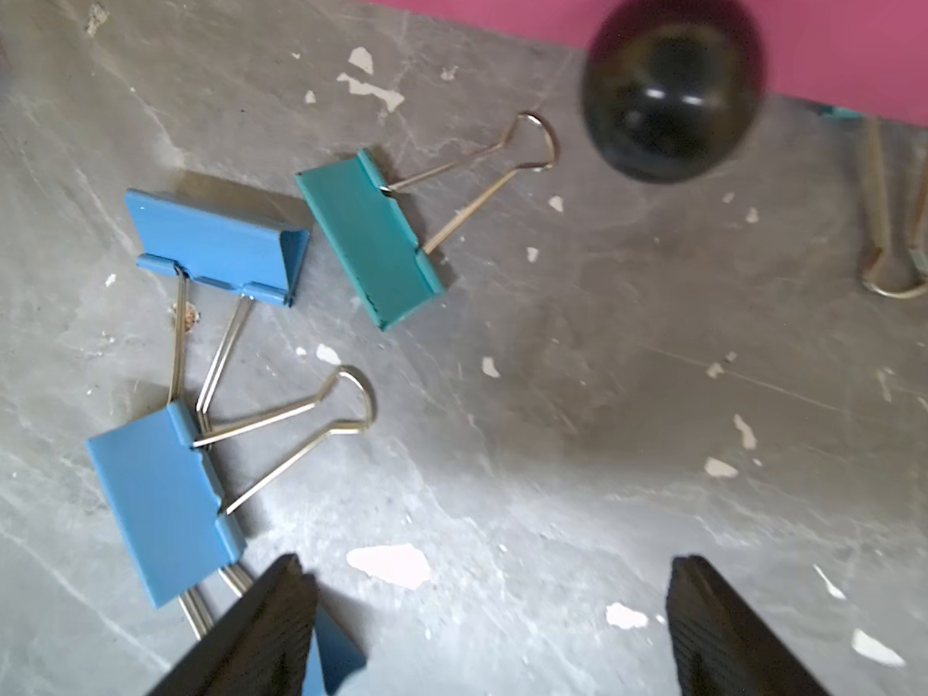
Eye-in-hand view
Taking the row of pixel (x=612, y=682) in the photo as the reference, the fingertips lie above it.
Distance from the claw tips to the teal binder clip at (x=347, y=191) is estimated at 4 in.
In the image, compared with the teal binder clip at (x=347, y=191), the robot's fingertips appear lower.
